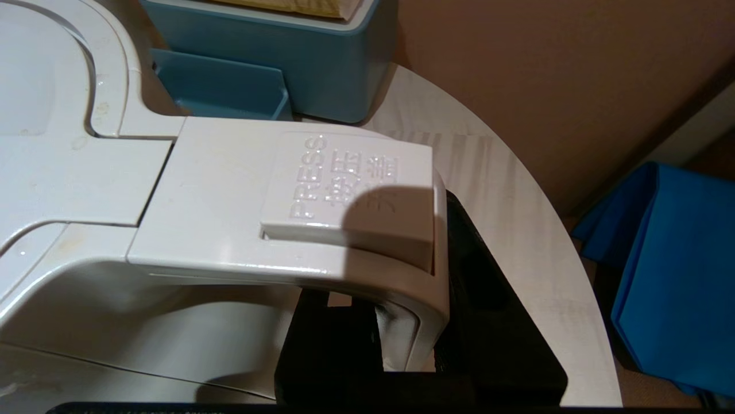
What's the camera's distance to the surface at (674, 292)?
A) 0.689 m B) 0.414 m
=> B)
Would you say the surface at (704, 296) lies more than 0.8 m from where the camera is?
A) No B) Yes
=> A)
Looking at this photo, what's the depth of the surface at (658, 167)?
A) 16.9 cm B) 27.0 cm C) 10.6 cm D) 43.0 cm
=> D)
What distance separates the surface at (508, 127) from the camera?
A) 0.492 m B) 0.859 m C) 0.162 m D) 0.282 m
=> A)
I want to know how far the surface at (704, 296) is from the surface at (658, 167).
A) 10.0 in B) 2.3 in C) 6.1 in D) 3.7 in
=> C)
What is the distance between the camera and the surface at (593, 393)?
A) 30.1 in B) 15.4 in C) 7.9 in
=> C)
